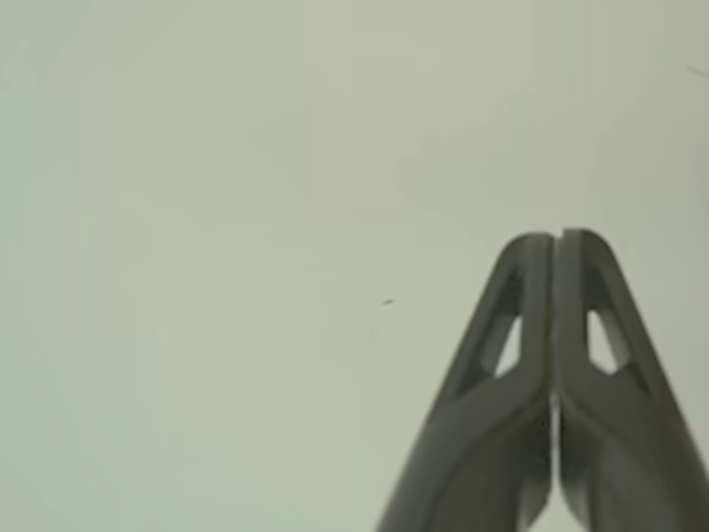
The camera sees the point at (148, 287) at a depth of 24.9 inches.
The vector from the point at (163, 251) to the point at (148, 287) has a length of 1.1 inches.
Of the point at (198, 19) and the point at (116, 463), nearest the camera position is the point at (198, 19).
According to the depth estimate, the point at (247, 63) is 22.1 inches from the camera.
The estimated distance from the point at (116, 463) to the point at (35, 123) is 9.6 inches.
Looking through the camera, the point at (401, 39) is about 21.3 inches away.
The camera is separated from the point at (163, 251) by 24.4 inches.
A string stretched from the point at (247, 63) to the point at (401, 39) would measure 3.6 inches.
